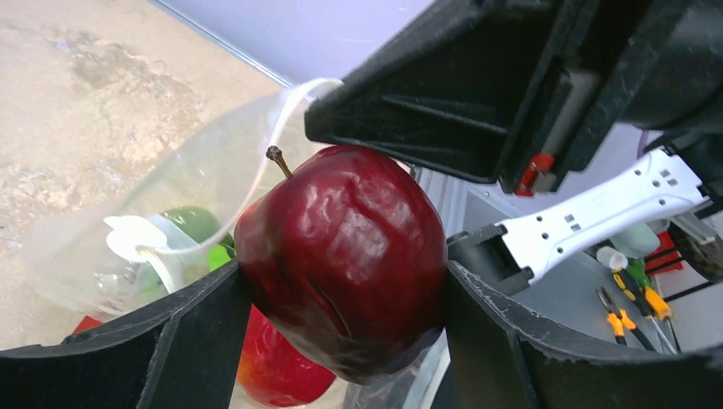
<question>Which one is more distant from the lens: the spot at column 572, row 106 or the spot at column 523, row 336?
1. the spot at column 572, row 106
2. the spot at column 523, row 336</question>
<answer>1</answer>
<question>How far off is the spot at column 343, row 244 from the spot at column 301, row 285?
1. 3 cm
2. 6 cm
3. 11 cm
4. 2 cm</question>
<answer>4</answer>
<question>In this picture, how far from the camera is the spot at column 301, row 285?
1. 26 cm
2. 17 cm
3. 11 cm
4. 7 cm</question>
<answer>3</answer>
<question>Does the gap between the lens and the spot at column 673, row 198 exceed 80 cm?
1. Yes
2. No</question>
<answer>2</answer>
